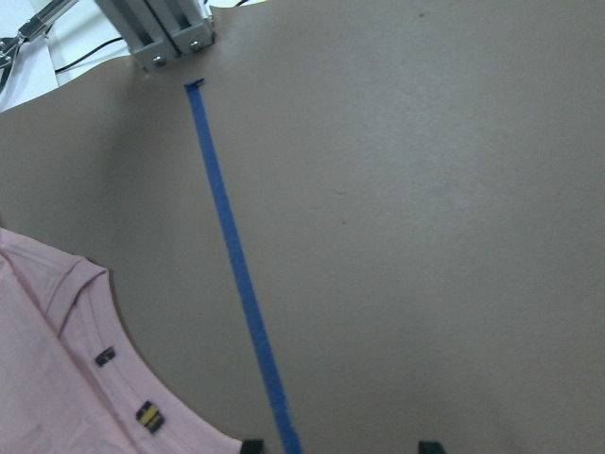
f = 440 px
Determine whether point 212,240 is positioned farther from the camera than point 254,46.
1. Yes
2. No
2. No
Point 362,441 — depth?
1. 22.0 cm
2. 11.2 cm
1. 22.0 cm
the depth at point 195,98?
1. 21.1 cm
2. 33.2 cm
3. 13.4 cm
2. 33.2 cm
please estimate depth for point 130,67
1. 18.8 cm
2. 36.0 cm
2. 36.0 cm
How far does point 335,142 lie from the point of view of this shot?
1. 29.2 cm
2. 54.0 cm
1. 29.2 cm
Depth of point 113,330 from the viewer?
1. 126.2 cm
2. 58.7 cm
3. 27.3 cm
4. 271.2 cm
3. 27.3 cm
